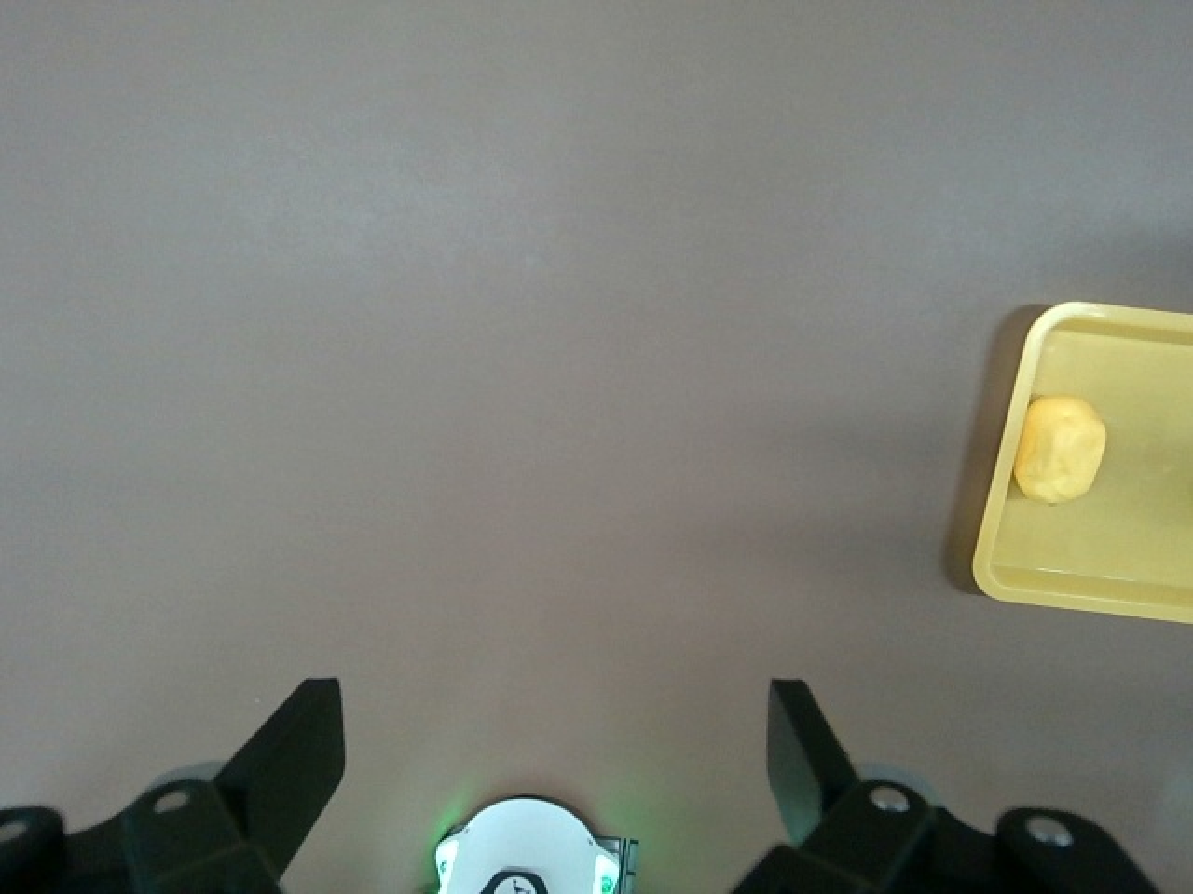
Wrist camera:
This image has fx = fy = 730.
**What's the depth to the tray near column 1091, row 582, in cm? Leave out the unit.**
64.0

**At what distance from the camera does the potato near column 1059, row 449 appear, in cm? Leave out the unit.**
58.3

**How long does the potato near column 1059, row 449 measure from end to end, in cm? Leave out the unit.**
9.0

